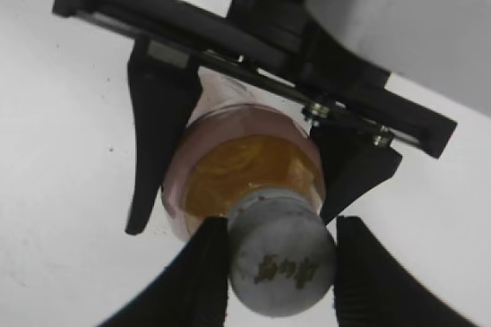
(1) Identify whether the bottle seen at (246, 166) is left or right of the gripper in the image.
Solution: left
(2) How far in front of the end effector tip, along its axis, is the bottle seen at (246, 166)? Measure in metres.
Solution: about 0.024 m
